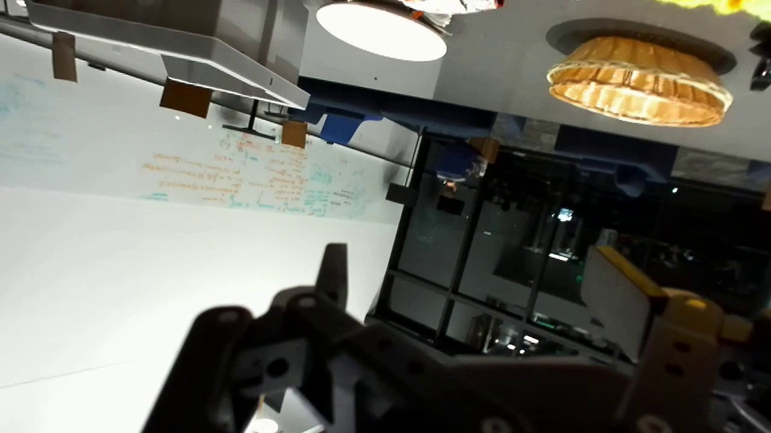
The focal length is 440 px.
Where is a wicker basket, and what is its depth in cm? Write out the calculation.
Pixel: (639, 80)
Edge pixels: (559, 63), (730, 104)
Span in pixels = √((730 - 559)² + (104 - 63)²) = 176 px
True span ≈ 21.4 cm
Depth = focal length × true span / span in pixels = 440 × 21.4 / 176 = 53.5 cm
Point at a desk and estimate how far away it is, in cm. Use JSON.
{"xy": [503, 58], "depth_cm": 75.2}
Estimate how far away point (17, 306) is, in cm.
309.5
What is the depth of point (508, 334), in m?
5.584
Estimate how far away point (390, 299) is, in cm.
635.0
